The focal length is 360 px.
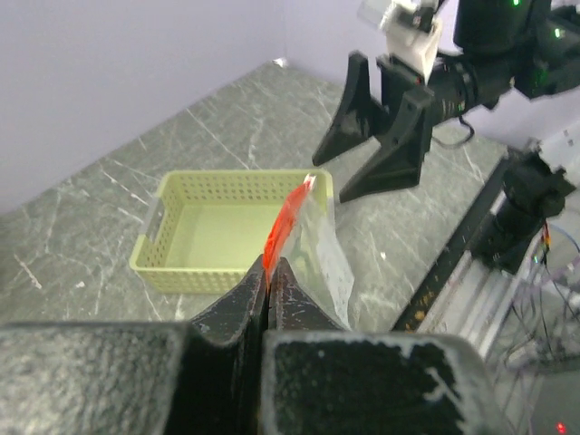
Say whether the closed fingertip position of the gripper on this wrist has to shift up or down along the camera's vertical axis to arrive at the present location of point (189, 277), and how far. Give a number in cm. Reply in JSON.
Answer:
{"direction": "down", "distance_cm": 6.4}

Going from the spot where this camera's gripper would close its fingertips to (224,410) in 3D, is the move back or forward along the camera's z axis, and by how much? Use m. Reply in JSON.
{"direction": "back", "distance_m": 0.097}

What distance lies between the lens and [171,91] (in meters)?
0.86

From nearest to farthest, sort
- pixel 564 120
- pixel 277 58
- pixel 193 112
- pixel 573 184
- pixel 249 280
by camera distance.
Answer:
pixel 249 280, pixel 573 184, pixel 564 120, pixel 193 112, pixel 277 58

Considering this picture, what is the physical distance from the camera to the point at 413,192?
0.69 m

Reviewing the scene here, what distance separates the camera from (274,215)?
66.0cm

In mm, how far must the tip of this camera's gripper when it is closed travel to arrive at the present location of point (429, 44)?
233

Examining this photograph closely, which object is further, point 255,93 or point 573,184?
point 255,93

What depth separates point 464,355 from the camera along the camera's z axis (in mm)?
32

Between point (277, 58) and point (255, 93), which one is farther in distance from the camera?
point (277, 58)

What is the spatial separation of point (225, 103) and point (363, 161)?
1.339 feet

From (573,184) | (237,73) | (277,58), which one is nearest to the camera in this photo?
(573,184)

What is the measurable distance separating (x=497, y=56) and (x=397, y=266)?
344 mm

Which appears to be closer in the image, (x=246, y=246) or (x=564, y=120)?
(x=246, y=246)

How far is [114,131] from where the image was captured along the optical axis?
2.602 feet

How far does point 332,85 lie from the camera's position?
971mm

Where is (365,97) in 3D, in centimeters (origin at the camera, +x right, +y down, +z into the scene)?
(7.9, -12.6, 36.4)

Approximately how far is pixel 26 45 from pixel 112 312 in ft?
1.54

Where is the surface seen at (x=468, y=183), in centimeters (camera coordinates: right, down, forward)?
(35.7, -7.2, 70.1)

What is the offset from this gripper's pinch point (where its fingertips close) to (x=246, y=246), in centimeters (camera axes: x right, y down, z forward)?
(-7.4, 2.8, 46.5)

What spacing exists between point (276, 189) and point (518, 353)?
75.0cm

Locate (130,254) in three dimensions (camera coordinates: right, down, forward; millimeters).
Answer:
(-277, 60, 615)

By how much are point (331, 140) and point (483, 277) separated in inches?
14.34

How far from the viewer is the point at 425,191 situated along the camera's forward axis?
690mm

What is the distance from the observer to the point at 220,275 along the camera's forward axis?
500 mm

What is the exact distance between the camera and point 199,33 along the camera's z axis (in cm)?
84.2

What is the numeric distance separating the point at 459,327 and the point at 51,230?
2.354ft
